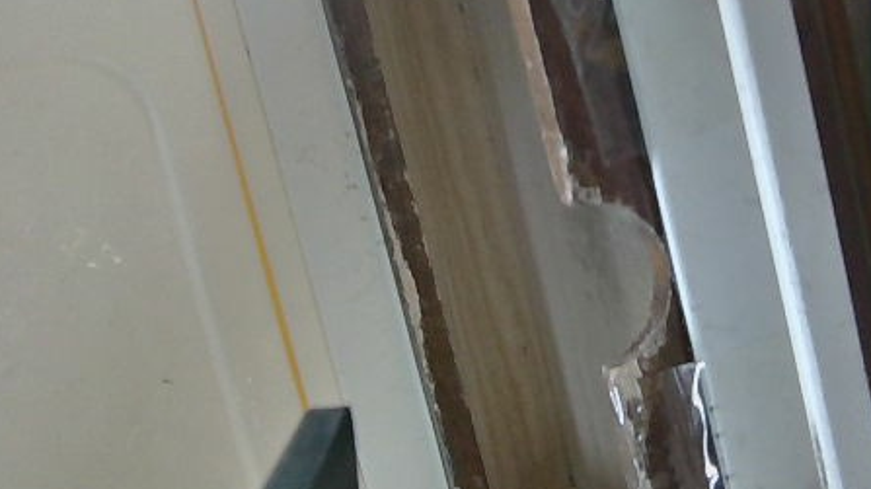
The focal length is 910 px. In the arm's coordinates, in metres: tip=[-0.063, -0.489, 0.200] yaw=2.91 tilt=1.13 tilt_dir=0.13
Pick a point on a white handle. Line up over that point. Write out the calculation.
White handle: at (718, 191)
Spot straight below the gripper: right of the picture
Gap right in the picture ≈ -0.044 m
Gap up in the picture ≈ 0.008 m
Picture right, in the arm's axes = (cos(yaw), sin(yaw)) = (cos(2.91), sin(2.91)) = (-0.973, 0.230)
Picture up, in the arm's axes = (-sin(yaw), cos(yaw)) = (-0.230, -0.973)
Move = gap right × picture right + gap up × picture up = -0.044 × (-0.973, 0.230) + 0.008 × (-0.230, -0.973) = (0.041, -0.018) m
Goal = tip + move = (-0.063, -0.489) + (0.041, -0.018) = (-0.022, -0.507) m
Length of the move = √(0.041² + (-0.018)²) = 0.045 m
Lined up already (within 0.02 m)? 0.045 ≥ 0.02, so no
